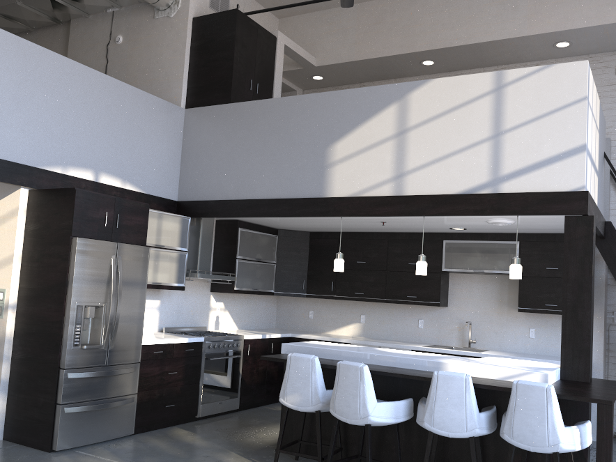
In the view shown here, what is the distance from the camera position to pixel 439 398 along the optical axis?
4.28 m

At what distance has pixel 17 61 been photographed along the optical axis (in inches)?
213

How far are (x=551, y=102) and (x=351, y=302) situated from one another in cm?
412

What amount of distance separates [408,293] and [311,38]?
3.87 m

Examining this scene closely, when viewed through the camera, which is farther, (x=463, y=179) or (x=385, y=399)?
(x=463, y=179)

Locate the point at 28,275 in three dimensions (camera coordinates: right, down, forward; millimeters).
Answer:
(-2442, 390, 5385)

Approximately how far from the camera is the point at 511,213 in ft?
17.3

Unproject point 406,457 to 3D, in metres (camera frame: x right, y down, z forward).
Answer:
(0.79, 1.81, 4.90)

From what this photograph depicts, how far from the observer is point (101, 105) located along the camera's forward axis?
622 centimetres

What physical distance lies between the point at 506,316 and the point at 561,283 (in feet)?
2.74

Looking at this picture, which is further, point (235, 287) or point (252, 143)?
point (235, 287)

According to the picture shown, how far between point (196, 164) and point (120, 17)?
2.45 metres

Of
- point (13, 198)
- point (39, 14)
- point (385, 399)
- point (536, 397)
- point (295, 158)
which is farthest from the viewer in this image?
point (39, 14)

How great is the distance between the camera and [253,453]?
17.6 ft

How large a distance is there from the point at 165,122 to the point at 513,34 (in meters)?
4.22

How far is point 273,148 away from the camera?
6.61 m

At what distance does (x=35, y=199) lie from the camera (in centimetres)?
546

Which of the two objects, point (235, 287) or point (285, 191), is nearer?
point (285, 191)

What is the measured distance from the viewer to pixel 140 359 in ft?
18.9

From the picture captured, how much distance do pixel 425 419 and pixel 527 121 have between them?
8.85ft

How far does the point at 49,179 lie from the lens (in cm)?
567

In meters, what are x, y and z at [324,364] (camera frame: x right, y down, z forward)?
(0.13, 1.07, 4.93)

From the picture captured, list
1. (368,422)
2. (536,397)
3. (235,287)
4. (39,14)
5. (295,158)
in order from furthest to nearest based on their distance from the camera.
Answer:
(39,14)
(235,287)
(295,158)
(368,422)
(536,397)
